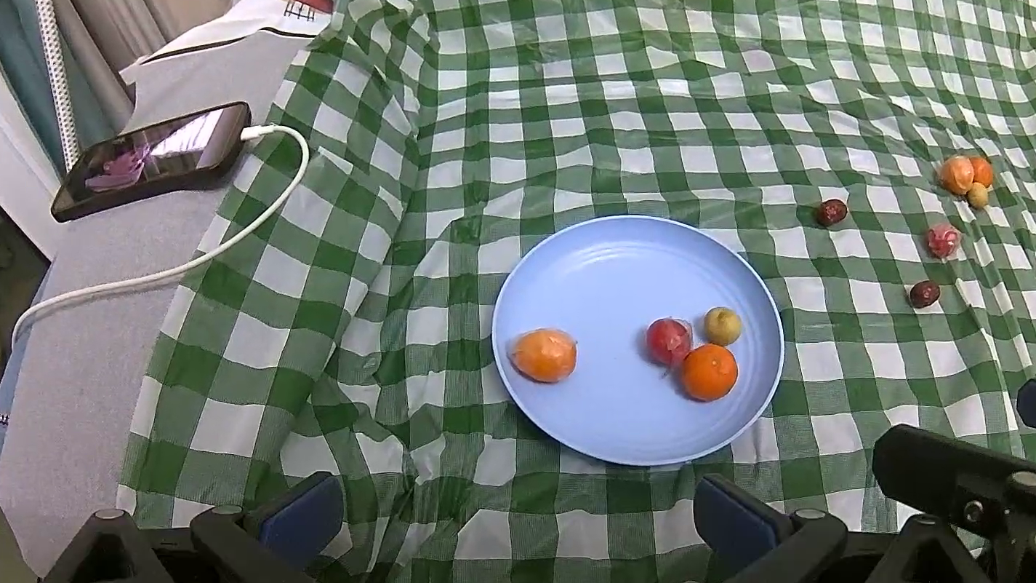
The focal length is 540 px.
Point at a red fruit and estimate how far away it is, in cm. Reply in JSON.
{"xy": [669, 338], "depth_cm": 34.6}
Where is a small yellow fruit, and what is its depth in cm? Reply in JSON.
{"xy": [721, 322], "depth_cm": 35.5}
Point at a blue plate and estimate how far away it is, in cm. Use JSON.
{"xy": [600, 279], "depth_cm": 39.8}
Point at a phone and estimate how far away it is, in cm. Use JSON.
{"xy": [188, 151], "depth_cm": 29.2}
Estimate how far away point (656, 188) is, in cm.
45.7
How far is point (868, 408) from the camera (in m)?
0.324
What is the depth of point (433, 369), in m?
0.372
